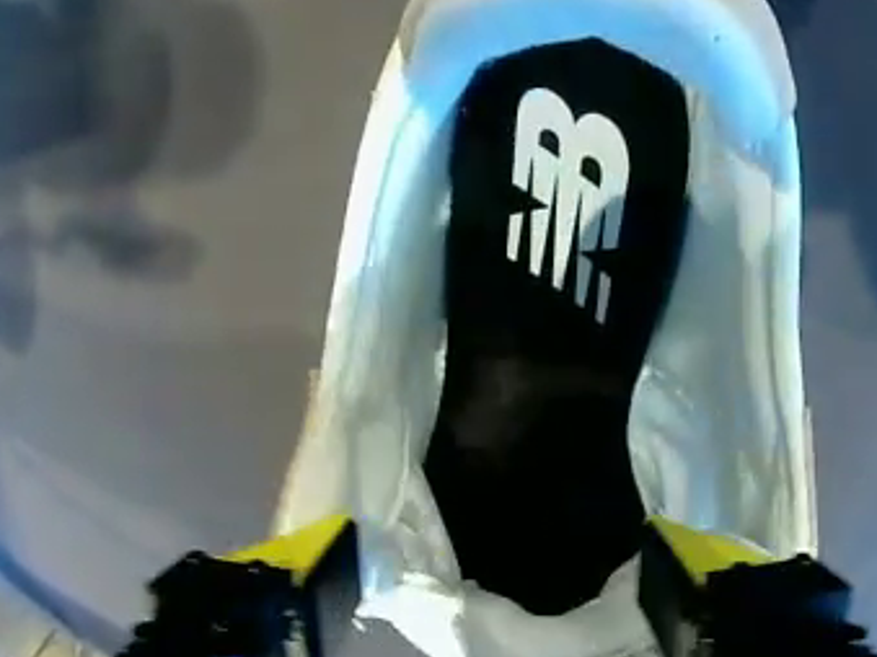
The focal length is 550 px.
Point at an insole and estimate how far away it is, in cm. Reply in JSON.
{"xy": [573, 133], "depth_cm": 12.4}
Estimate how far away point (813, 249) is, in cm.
17.0
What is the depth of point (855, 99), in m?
0.15
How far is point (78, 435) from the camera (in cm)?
24.8
